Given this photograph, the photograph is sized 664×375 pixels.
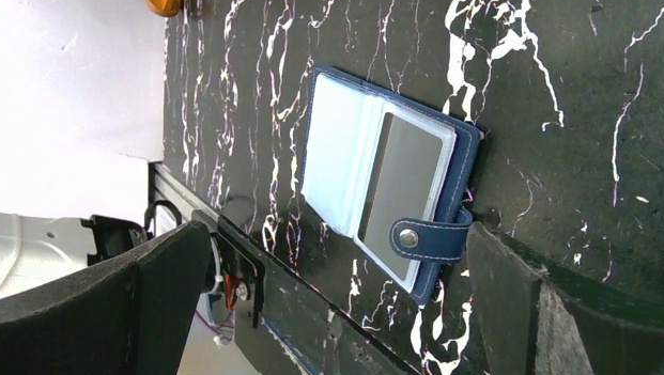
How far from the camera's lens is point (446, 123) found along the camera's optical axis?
23.5cm

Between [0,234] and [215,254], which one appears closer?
[0,234]

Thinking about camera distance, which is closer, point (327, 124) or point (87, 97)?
point (327, 124)

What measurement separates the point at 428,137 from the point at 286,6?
0.208m

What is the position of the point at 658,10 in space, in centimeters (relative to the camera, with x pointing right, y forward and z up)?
(11.7, 15.7, 6.4)

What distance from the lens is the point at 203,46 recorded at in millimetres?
556

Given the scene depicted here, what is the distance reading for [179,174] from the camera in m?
0.670

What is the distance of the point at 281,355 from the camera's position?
1.395ft

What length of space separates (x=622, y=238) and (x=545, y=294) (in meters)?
0.112

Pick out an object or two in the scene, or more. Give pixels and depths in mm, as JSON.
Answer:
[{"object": "silvery-grey credit card", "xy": [400, 184], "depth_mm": 262}]

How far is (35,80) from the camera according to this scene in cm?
65.1

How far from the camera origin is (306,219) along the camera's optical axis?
0.376 meters

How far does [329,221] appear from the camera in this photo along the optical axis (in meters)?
0.322

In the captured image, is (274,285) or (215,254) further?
(215,254)

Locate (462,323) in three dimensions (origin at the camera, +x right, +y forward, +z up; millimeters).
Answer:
(69, 243, -72)

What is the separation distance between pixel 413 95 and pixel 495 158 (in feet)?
0.221

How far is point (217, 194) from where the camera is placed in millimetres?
542

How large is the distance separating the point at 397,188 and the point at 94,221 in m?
0.344
